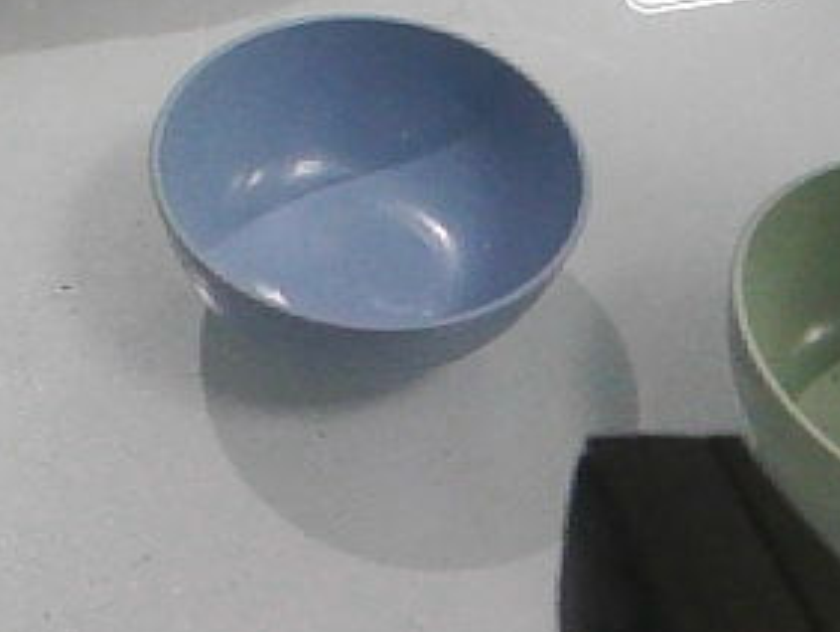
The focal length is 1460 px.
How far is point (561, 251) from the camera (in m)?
0.42
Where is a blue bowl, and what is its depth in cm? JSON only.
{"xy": [370, 186], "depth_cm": 50.7}
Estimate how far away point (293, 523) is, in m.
0.42
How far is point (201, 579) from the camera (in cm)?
41.0
